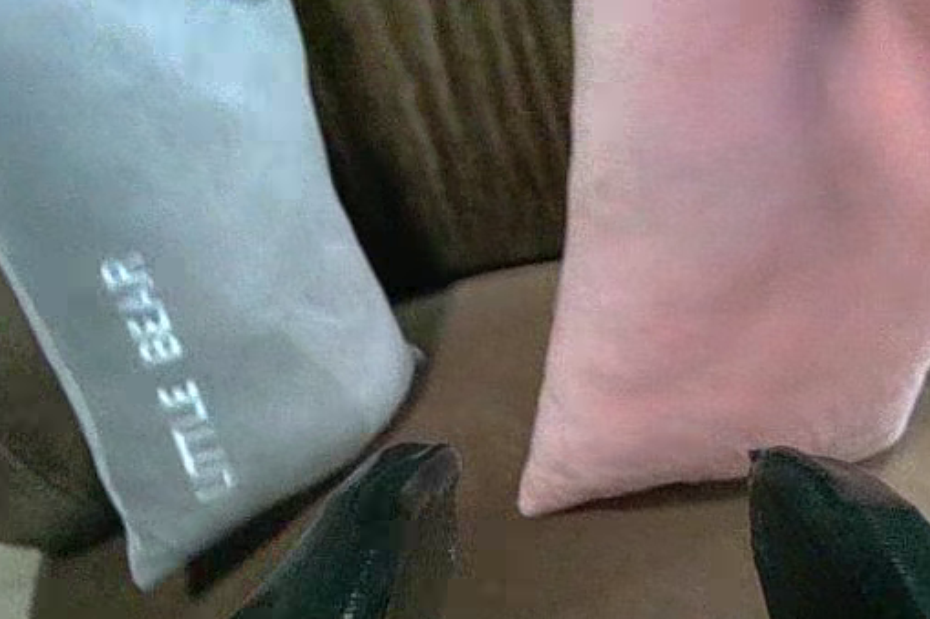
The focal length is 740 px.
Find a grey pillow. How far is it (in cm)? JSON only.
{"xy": [139, 167], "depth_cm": 40.5}
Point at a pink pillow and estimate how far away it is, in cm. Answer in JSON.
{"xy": [810, 146], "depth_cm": 32.7}
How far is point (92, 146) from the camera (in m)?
0.393
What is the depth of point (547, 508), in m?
0.496
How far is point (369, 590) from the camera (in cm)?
6.6
